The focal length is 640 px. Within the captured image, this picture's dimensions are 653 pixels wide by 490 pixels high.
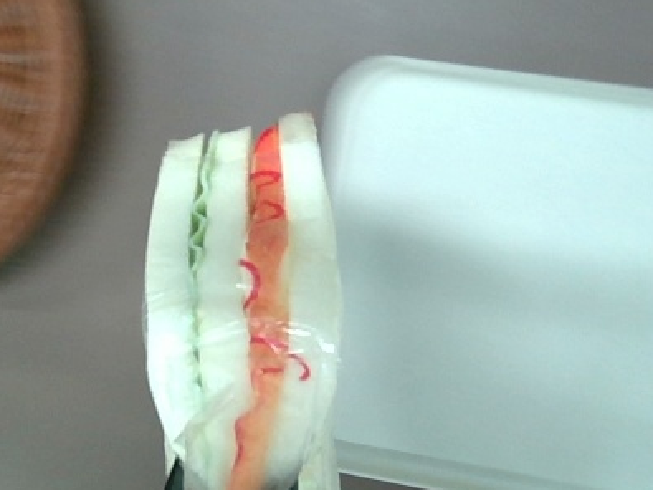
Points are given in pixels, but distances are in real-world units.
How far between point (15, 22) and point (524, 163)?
1.007ft

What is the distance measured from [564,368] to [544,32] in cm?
19.7

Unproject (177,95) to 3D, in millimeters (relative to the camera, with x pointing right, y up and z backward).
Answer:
(-91, 90, -387)

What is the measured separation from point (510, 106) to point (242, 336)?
0.28m

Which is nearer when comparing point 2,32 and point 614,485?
point 2,32

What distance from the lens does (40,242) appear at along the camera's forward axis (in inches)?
16.44

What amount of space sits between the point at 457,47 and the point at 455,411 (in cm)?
22.2

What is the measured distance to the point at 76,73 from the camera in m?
0.36

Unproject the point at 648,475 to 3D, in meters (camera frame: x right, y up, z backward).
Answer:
(0.203, -0.146, -0.409)

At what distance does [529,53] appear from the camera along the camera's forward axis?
1.192ft

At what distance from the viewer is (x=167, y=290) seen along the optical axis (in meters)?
0.14

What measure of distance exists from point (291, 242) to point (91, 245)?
0.30 metres

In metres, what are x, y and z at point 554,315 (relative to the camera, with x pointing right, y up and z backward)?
(0.137, -0.043, -0.392)

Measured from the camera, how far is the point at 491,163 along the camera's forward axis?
0.38m

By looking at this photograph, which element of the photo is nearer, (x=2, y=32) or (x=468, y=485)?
(x=2, y=32)

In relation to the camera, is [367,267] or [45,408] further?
[45,408]

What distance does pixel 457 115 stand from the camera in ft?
1.22

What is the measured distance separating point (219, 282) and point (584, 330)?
0.31 meters

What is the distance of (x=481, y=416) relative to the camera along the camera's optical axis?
41.2 centimetres

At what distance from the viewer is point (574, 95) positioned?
14.31 inches

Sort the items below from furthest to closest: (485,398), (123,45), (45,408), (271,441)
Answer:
(45,408) → (485,398) → (123,45) → (271,441)

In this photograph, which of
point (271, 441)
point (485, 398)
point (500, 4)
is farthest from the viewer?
point (485, 398)

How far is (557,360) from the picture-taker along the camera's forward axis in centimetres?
39.8
